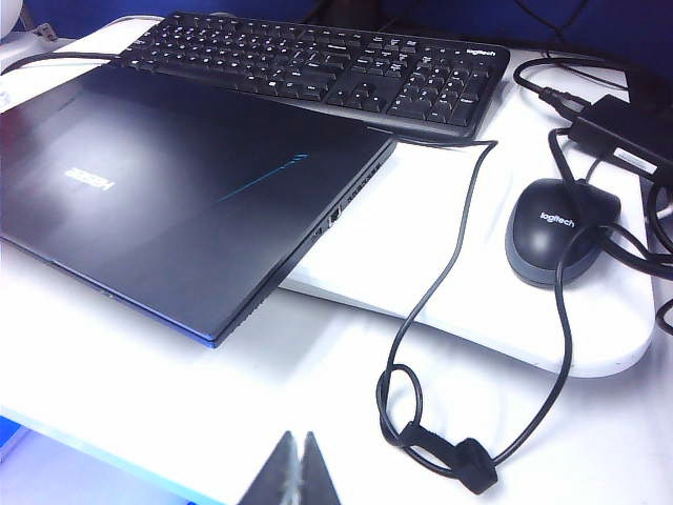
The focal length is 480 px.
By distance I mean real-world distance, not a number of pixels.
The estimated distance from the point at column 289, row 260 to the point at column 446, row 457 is 14.7 centimeters.
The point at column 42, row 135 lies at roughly 41.6 centimeters from the camera.
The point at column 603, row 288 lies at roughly 29.5 centimeters from the camera.
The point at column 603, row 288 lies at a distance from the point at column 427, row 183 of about 14.9 centimeters.
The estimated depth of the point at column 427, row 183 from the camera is 38.3 centimeters.
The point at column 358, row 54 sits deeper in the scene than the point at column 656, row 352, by 18.2 centimeters.
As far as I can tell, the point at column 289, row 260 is 30.5 centimeters from the camera.
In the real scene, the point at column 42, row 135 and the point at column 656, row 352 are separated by 51.2 centimeters, point to point.
